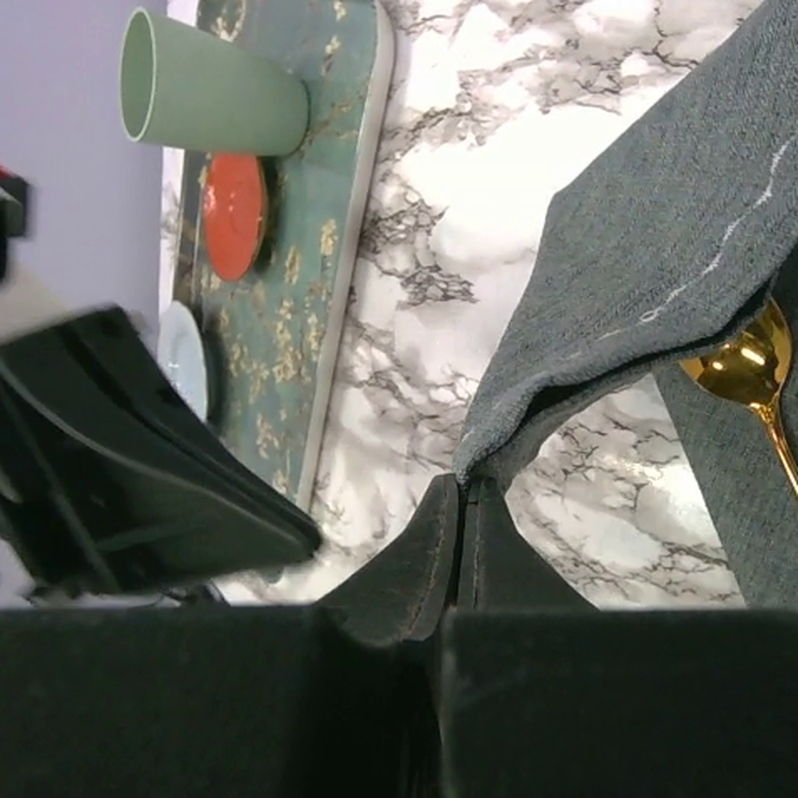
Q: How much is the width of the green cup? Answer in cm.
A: 7.0 centimetres
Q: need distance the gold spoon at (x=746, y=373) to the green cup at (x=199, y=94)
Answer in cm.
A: 36.8 centimetres
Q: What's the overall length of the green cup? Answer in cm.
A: 12.1 centimetres
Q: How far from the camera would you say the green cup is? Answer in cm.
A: 40.1 centimetres
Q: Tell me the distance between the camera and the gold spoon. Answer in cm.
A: 22.8 centimetres
